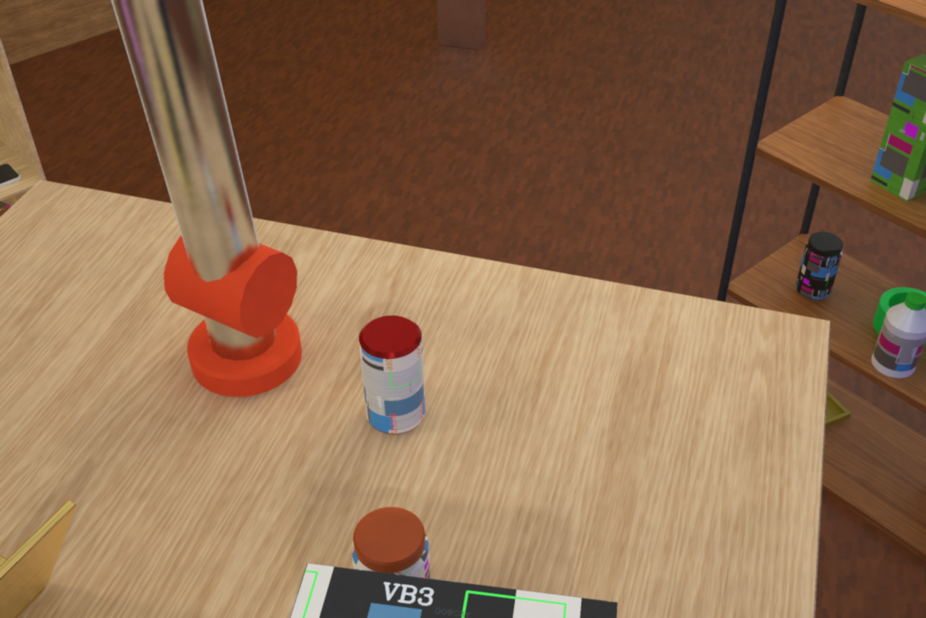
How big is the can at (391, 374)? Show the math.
Real size ≈ 13.2 cm
Edges: (389, 315), (394, 433)
Size in the image = sqrt((394 - 389)^2 + (433 - 315)^2) = 118 px
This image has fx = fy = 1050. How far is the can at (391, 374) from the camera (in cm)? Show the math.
Depth = focal length * real size / size in the image = 1050 * 13.2 / 118 = 117.5 cm
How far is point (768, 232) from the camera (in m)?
2.55
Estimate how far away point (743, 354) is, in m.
1.24
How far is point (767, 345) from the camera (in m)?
1.25
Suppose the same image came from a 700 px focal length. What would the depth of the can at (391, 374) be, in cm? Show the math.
Depth = focal length * real size / size in the image = 700 * 13.2 / 118 = 78.3 cm
